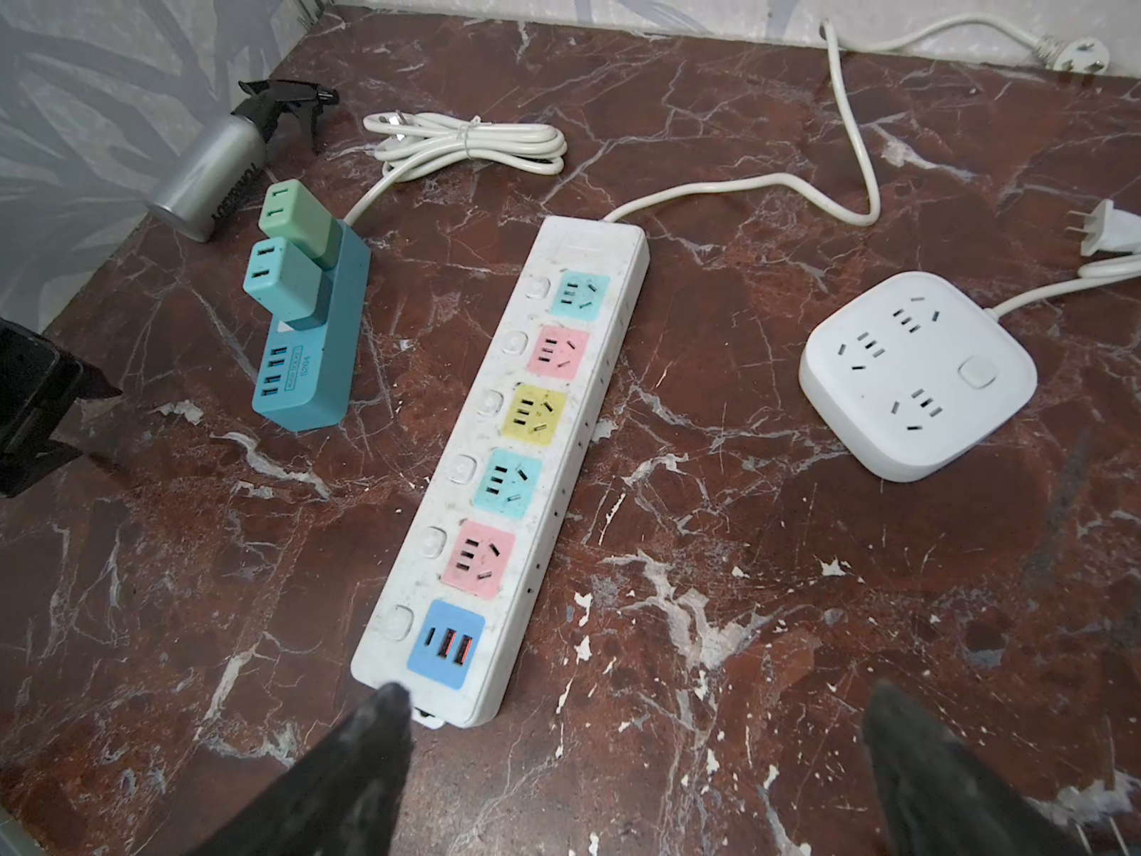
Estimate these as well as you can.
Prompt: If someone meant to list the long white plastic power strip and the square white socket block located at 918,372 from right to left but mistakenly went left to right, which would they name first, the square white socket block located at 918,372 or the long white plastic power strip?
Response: the long white plastic power strip

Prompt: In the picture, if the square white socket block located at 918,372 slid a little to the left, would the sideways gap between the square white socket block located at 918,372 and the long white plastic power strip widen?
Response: no

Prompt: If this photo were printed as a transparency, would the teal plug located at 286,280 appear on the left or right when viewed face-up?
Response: left

